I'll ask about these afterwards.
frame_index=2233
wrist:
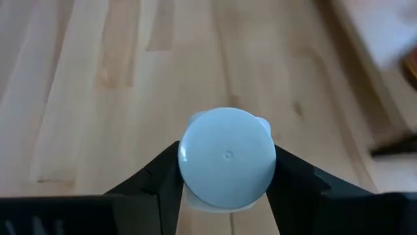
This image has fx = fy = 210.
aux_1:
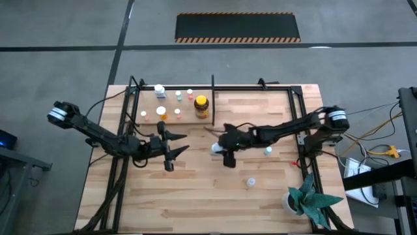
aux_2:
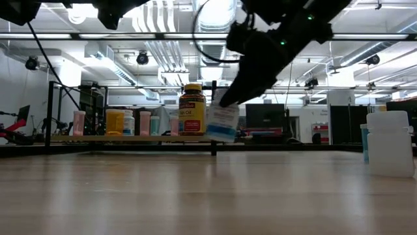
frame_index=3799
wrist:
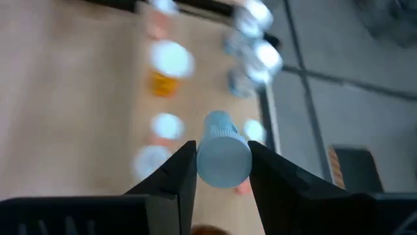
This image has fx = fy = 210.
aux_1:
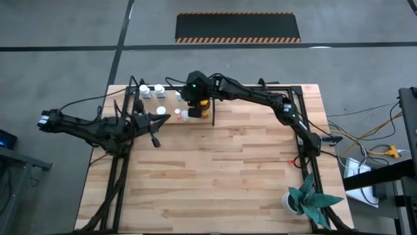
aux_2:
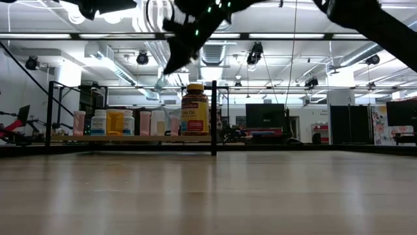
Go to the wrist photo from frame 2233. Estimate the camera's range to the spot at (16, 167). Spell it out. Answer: seven inches
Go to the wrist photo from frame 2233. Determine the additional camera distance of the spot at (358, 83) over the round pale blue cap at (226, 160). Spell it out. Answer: six inches
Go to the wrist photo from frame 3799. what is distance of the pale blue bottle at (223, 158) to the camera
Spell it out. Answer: four inches
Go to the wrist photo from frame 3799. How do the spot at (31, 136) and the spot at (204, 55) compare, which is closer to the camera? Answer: the spot at (31, 136)
